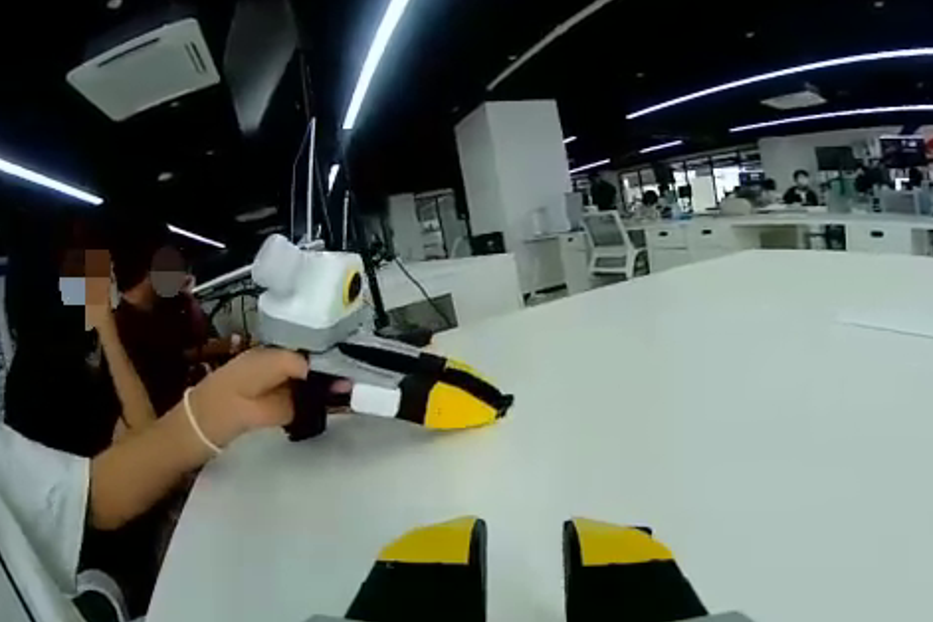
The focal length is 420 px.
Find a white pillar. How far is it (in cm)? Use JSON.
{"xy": [514, 157], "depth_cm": 455.0}
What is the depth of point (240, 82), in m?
0.700
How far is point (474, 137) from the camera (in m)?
4.689
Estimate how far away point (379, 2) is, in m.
2.194
